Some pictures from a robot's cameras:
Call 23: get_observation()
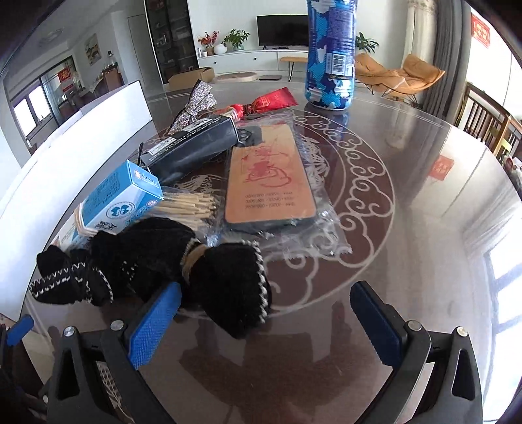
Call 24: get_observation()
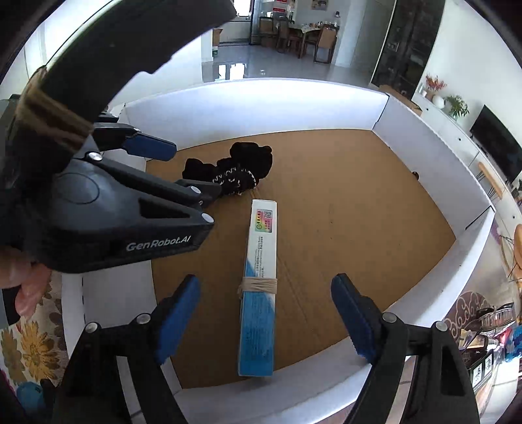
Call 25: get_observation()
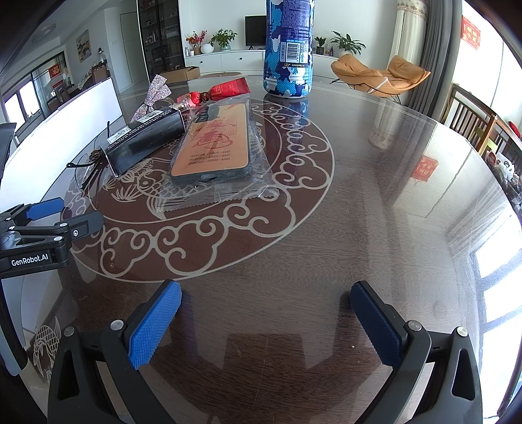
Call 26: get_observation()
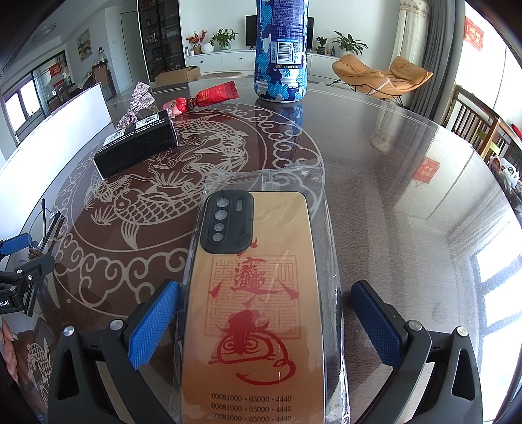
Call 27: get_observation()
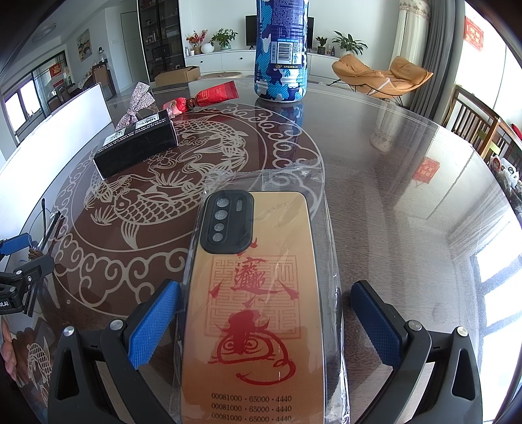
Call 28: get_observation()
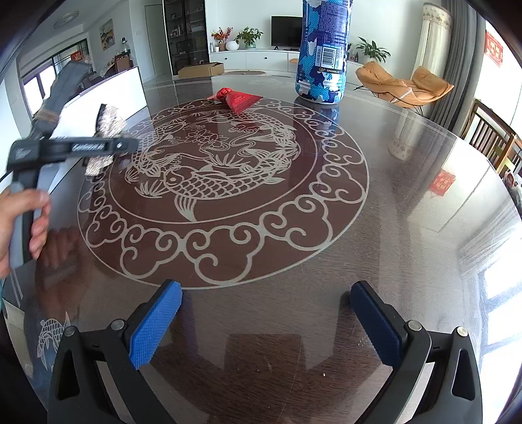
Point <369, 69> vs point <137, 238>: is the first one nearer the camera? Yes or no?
No

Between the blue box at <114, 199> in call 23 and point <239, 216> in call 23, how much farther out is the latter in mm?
50

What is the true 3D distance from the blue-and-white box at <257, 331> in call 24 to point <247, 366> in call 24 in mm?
23

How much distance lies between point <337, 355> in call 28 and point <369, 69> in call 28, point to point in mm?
2250

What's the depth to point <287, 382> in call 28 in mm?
84

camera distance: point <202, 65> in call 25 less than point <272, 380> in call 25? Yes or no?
No

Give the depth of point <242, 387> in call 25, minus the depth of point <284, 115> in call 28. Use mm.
-172

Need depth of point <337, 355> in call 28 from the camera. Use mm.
91

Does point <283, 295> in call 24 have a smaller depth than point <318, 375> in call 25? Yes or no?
No

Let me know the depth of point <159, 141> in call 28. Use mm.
226

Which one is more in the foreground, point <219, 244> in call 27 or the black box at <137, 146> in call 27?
point <219, 244> in call 27

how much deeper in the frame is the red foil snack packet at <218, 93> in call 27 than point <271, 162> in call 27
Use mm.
69

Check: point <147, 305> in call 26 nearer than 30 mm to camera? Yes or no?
No

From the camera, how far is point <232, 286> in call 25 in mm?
123

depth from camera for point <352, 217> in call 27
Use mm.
149

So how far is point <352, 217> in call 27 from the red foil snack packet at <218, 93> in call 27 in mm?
264

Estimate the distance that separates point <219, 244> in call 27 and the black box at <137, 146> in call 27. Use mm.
167

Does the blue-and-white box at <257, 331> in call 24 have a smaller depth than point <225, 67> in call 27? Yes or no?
Yes

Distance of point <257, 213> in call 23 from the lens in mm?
155

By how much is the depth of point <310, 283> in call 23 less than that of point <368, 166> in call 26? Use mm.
59

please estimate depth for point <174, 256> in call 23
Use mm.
110

